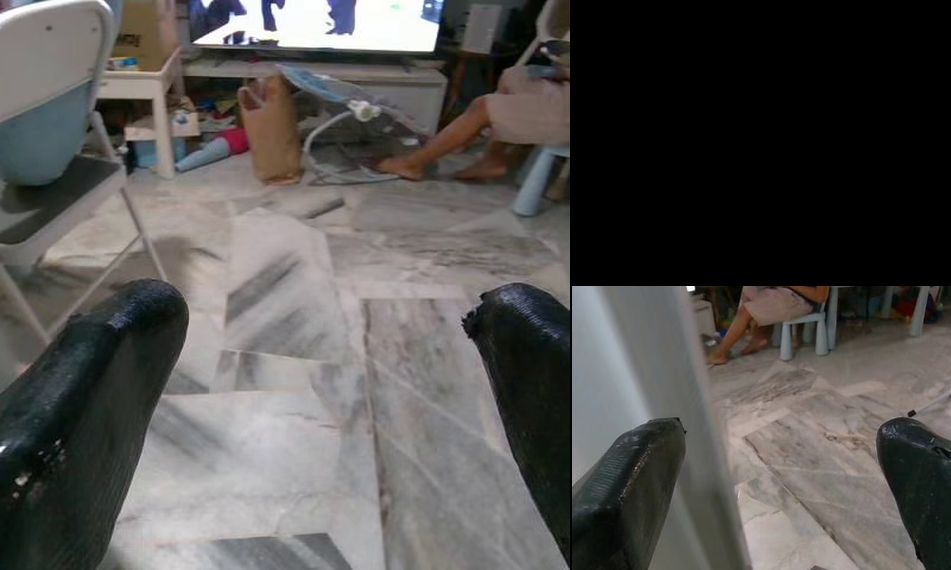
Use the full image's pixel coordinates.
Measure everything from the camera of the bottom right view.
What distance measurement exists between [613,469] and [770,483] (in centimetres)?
113.7

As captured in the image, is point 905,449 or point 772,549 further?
point 772,549

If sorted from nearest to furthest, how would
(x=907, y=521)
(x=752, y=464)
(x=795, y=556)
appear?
(x=907, y=521) → (x=795, y=556) → (x=752, y=464)

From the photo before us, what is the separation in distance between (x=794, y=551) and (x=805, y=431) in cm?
58.3

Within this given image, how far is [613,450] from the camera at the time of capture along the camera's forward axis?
73 millimetres

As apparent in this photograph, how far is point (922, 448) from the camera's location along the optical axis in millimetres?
79

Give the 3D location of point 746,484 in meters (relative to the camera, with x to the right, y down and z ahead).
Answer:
(-0.055, 0.213, 1.191)

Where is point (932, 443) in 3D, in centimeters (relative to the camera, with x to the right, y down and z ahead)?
(4.4, 0.4, 7.9)

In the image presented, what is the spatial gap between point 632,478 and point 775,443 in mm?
1303

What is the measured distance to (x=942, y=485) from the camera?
6.9 cm

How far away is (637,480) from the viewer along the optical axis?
6.7cm

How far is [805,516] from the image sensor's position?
1.050 meters

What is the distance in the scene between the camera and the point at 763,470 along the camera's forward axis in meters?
1.238

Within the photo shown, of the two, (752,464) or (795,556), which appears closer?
(795,556)

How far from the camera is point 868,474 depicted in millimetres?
1175

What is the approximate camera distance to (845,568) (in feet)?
2.976

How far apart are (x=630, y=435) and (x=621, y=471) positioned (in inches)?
0.60

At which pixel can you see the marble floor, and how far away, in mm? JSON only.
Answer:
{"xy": [820, 448], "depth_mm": 1315}
